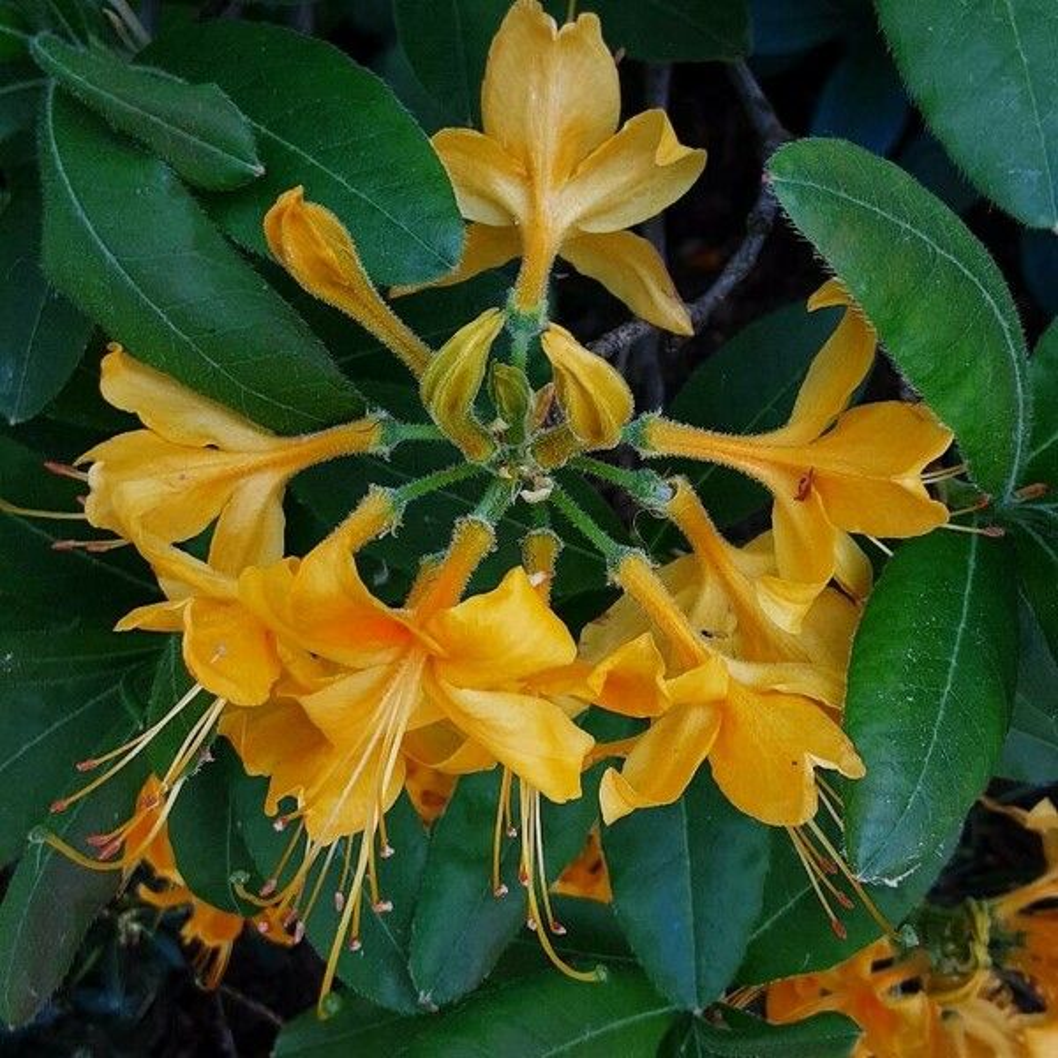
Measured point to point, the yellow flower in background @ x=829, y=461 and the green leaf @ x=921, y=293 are 1.2 inches apart.
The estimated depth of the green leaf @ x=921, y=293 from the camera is 12.0 inches.
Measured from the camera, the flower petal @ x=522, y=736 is 11.8 inches away.
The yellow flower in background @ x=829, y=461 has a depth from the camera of 12.7 inches.
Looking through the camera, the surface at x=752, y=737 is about 12.4 inches away.
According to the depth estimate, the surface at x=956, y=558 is 13.2 inches from the camera.
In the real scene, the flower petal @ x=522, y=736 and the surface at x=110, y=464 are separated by 3.0 inches, point to point.
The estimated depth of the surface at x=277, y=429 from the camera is 13.3 inches.
